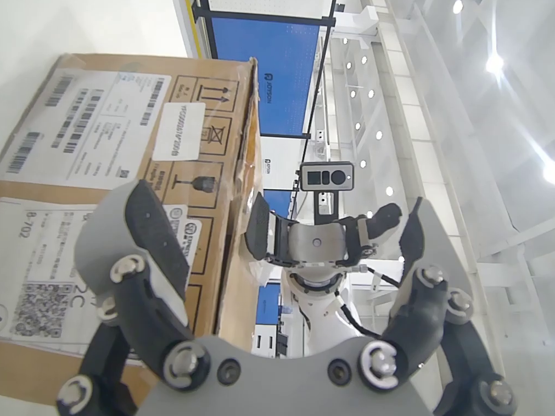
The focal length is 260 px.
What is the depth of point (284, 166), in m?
3.829
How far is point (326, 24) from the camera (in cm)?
214.3
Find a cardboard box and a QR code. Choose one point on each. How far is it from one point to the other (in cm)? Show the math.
Cardboard box: at (12, 325), depth ≈ 11.9 cm
QR code: at (41, 307), depth ≈ 12.4 cm
Gap in the image plane ≈ 1.4 cm
Depth gap = 12.4 - 11.9 = 0.5 cm
Distance = sqrt(gap in the image plane^2 + depth gap^2) = sqrt(1.4^2 + 0.5^2) = 1.5 cm
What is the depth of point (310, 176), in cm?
31.9
